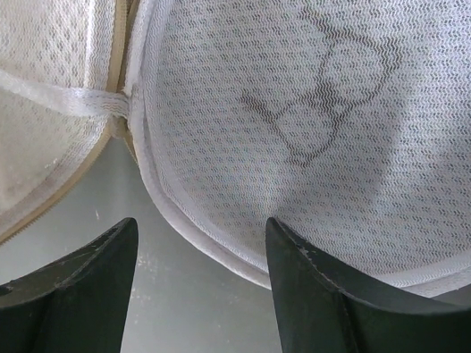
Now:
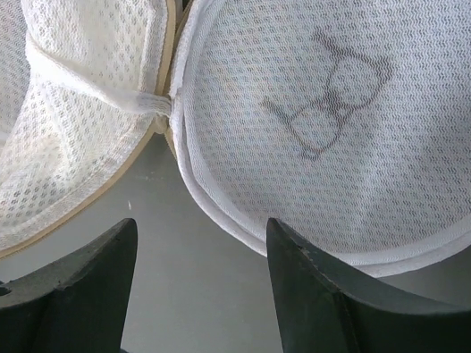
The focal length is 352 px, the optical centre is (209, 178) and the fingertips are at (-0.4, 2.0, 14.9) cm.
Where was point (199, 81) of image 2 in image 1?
[163, 73]
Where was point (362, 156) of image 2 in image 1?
[363, 163]
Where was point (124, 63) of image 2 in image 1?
[64, 53]
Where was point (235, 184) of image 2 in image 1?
[212, 194]
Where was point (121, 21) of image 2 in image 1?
out of view
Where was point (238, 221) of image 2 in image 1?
[215, 238]
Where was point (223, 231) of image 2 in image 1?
[198, 251]
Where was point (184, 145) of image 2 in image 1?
[148, 151]
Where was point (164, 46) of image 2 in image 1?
[114, 29]
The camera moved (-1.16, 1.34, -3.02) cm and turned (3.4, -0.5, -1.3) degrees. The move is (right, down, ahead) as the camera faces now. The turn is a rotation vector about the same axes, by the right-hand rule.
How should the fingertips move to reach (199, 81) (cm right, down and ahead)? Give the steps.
Same point in image 1: (163, 73)
Lens distortion: small
Corrected for the turn = (163, 73) rotated by (-3.4, 0.5, 1.3) degrees = (169, 95)
Shift in x = 169 - 199 = -30 px
Pixels from centre = 169 - 209 = -40 px
Depth = (focal length · move right - pixels from centre · move ahead) / shift = (352 · (-1.16) - (-40) · (-3.02)) / (-30) = (-408.32 - 120.8) / (-30) = -529.12 / (-30) = 17.6 cm
Right of the camera = (x - centre x) · depth / focal length = (199 - 209) · 17.6 / 352 = -0.5 cm
Down from the camera = (y - centre y) · depth / focal length = (81 - 178) · 17.6 / 352 = -4.9 cm
From the fingertips = (right, down, depth) - fingertips = (-0.5, -4.9, 17.6) - (-0.4, 2.0, 14.9) = (-0.1, -6.9, 2.7) cm
Would closing now pinch that exact spot? no
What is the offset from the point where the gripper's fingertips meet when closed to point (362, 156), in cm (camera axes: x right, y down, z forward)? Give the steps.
Same point in image 1: (363, 163)
Lens distortion: small
Corrected for the turn = (363, 163) rotated by (-3.4, 0.5, 1.3) degrees = (367, 187)
Shift in y = 187 - 156 = 31 px
Pixels from centre = 187 - 178 = 9 px
Depth = (focal length · move down - pixels from centre · move ahead) / shift = (352 · 1.34 - 9 · (-3.02)) / 31 = (471.68 - (-27.18)) / 31 = 498.86 / 31 = 16.1 cm
Right of the camera = (x - centre x) · depth / focal length = (362 - 209) · 16.1 / 352 = 7.0 cm
Down from the camera = (y - centre y) · depth / focal length = (156 - 178) · 16.1 / 352 = -1.0 cm
From the fingertips = (right, down, depth) - fingertips = (7.0, -1.0, 16.1) - (-0.4, 2.0, 14.9) = (7.4, -3.0, 1.2) cm
Would closing now pinch that exact spot? no
